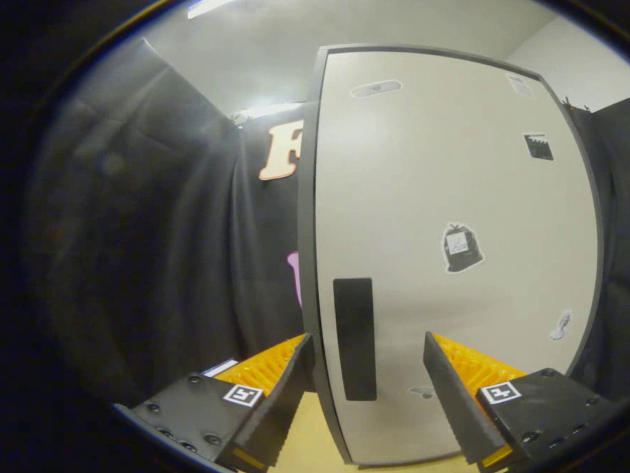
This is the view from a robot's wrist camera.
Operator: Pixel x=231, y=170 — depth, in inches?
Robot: around 36.3 in
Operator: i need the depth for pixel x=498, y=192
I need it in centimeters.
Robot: around 16.6 cm
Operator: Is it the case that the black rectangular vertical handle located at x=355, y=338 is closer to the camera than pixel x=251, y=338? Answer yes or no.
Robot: yes
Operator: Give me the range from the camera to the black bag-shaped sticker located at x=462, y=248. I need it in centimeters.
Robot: around 17.4 cm
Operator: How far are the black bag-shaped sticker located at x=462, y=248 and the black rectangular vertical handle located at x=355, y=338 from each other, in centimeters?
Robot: around 13.7 cm
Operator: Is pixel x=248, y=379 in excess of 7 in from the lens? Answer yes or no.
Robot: no
